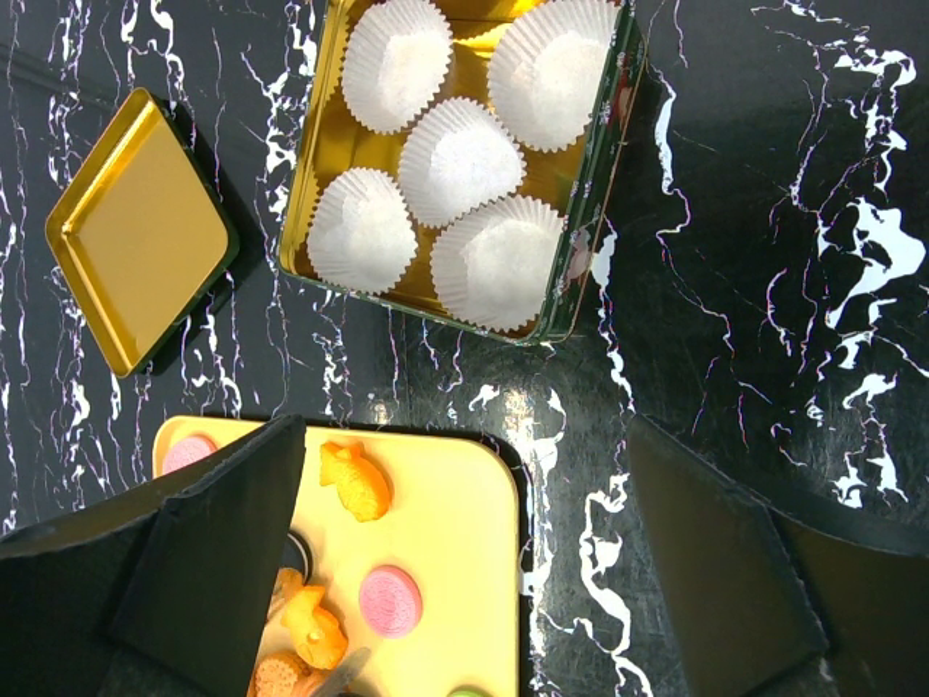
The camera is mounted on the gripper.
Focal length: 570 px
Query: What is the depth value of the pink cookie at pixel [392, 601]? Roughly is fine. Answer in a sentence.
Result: In this image, the depth of the pink cookie at pixel [392, 601] is roughly 36 centimetres.
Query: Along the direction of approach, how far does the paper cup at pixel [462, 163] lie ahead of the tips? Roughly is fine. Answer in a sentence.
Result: Along the tool axis, the paper cup at pixel [462, 163] sits beyond the tool tip by 19 centimetres.
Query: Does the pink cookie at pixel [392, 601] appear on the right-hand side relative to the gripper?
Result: no
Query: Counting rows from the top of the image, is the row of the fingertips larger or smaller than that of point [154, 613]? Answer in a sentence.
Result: The row number is smaller for the fingertips.
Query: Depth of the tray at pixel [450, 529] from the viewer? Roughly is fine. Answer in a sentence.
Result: The tray at pixel [450, 529] has a depth from the camera of 34 centimetres.
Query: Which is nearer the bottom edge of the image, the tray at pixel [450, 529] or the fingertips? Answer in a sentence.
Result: The tray at pixel [450, 529] is nearer the bottom of the image than the fingertips.
